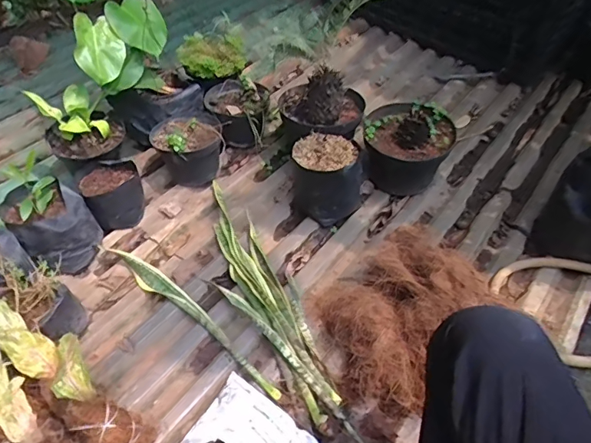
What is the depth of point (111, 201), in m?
1.04
